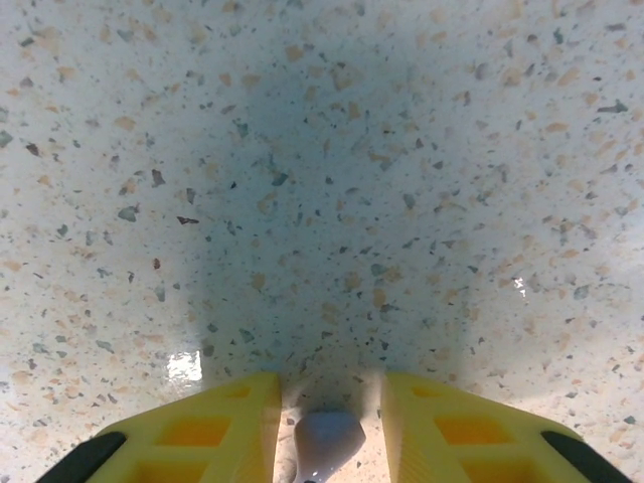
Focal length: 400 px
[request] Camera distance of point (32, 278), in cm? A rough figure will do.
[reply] Around 8 cm.
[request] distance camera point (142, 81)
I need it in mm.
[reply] About 72 mm.
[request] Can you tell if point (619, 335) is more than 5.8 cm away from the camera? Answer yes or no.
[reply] yes
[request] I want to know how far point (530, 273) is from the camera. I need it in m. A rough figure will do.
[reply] The camera is 0.08 m from point (530, 273).
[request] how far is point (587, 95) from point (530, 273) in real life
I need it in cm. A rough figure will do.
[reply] The distance is about 4 cm.
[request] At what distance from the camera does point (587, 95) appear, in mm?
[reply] Close to 73 mm.
